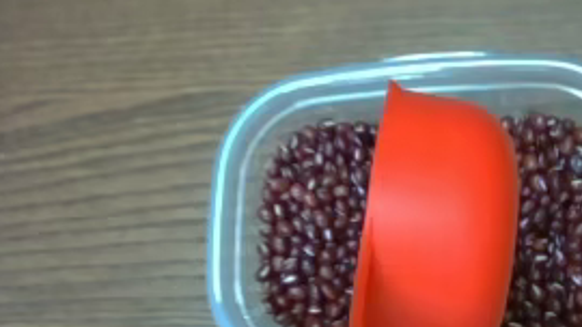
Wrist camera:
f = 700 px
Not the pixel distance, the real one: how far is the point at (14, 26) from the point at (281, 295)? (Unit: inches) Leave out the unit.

9.7

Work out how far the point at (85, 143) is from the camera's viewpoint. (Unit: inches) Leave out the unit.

14.9

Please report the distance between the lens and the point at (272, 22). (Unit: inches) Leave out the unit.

14.3

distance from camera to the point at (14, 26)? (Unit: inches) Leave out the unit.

16.3

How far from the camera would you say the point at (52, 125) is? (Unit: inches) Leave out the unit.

15.3

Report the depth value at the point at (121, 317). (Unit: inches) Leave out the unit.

13.6

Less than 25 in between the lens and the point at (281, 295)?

Yep.

